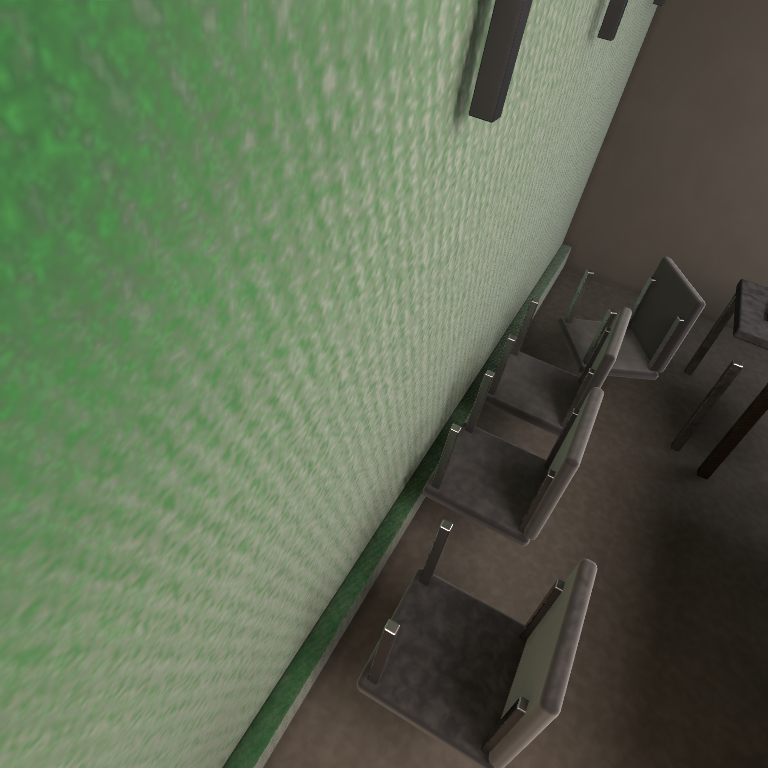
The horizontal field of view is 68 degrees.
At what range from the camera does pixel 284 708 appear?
1.80 m

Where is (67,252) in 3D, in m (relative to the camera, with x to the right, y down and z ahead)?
(-0.251, -0.104, 0.452)

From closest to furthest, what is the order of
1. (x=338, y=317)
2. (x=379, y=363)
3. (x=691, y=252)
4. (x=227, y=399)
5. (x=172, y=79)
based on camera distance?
(x=172, y=79) < (x=227, y=399) < (x=338, y=317) < (x=379, y=363) < (x=691, y=252)

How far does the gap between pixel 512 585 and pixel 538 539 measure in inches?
11.46

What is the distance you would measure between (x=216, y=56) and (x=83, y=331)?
0.27 meters

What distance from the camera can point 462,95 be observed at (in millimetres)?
1098

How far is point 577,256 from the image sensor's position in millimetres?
4538

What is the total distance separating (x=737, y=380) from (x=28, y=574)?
4226 millimetres

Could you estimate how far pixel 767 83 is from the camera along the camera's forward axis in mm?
3421

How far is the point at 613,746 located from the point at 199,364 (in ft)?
7.04

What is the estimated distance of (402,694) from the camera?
164.5 cm

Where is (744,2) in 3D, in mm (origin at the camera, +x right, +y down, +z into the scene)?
(2067, -2187, 3272)

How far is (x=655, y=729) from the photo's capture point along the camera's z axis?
2.09 meters

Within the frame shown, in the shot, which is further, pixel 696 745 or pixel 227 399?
pixel 696 745

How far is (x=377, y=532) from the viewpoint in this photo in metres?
2.32

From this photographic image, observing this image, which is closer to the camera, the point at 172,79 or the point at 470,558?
the point at 172,79

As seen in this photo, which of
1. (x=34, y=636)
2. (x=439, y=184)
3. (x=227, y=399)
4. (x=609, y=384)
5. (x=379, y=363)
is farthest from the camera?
(x=609, y=384)

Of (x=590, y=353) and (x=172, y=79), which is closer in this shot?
(x=172, y=79)

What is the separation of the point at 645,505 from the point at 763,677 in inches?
33.02

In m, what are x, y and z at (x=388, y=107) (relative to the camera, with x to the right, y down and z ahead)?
(0.007, -0.408, 0.842)

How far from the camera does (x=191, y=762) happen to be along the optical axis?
1.36 metres

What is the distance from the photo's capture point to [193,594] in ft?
3.13

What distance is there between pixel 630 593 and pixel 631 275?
8.990 ft
